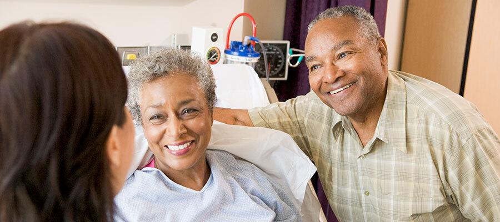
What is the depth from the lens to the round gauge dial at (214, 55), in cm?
253.7
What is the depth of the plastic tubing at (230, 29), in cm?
262.1
